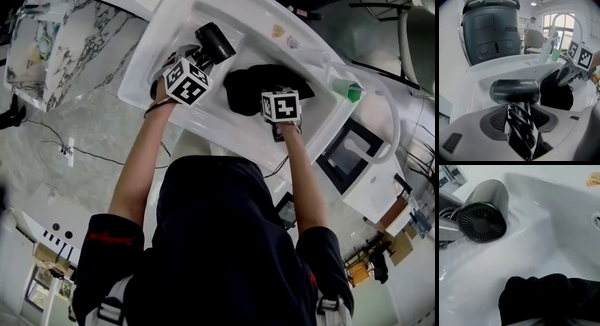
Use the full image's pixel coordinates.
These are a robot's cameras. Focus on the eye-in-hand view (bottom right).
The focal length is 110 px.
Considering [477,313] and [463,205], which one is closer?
[463,205]

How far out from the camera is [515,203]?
266 millimetres

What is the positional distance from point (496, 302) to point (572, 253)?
179 mm

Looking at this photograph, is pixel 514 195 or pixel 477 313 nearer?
pixel 477 313

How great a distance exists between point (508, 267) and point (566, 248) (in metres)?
0.117

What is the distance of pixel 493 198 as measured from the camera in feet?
0.545

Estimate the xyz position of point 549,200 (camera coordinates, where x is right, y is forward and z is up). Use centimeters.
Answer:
(4.8, 19.3, 8.0)

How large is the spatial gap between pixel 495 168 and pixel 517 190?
0.134 metres

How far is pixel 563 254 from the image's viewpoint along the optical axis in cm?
22.6

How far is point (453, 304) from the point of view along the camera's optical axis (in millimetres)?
189

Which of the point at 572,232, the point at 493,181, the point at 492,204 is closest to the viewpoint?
the point at 492,204

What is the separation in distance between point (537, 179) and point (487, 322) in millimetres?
290

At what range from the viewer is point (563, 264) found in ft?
0.723

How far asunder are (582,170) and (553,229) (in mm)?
114

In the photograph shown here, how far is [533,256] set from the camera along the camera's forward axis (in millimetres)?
221

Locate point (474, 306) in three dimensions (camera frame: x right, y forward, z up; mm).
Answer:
(-90, 205, -110)

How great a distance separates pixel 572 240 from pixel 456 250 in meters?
0.212

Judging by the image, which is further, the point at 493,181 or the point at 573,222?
the point at 493,181

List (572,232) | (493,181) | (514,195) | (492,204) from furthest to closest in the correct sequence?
(514,195) > (493,181) > (572,232) > (492,204)

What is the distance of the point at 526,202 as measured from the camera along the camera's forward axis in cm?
25.3

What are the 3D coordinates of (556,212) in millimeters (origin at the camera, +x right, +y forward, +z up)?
(62, 191, 58)

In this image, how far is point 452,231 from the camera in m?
0.190

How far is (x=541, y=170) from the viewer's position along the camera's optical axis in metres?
0.201
